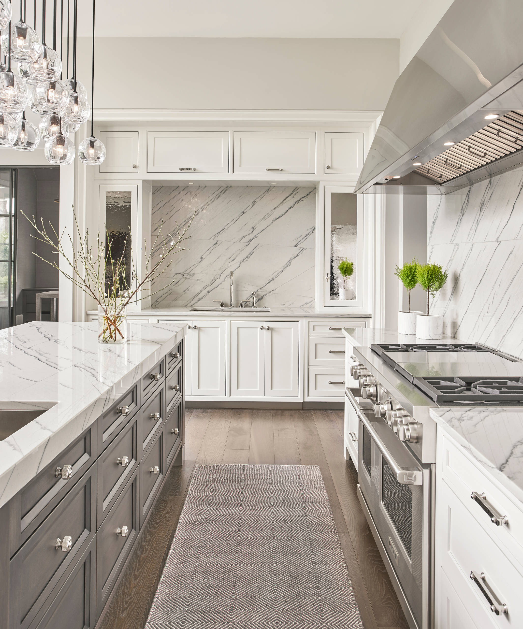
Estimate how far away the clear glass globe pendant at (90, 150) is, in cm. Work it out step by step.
Opposite edges: (91, 135), (91, 164)
Actual size: about 13.9 cm
Size in pixels = 164 - 135 = 29 px
Focal length: about 460 px
Depth = focal length * actual size / size in pixels = 460 * 13.9 / 29 = 220.5 cm
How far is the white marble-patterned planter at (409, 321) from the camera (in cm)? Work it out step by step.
Opposite edges: (398, 313), (423, 313)
Actual size: about 15.0 cm
Size in pixels = 423 - 398 = 25 px
Depth = focal length * actual size / size in pixels = 460 * 15.0 / 25 = 276.0 cm
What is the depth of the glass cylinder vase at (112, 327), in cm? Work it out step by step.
Opposite edges: (102, 305), (102, 343)
Actual size: about 17.6 cm
Size in pixels = 343 - 305 = 38 px
Depth = focal length * actual size / size in pixels = 460 * 17.6 / 38 = 213.1 cm
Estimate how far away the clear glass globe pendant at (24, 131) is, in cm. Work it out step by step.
Opposite edges: (23, 111), (17, 149)
Actual size: about 17.7 cm
Size in pixels = sqrt((23 - 17)^2 + (149 - 111)^2) = 38 px
Depth = focal length * actual size / size in pixels = 460 * 17.7 / 38 = 214.3 cm
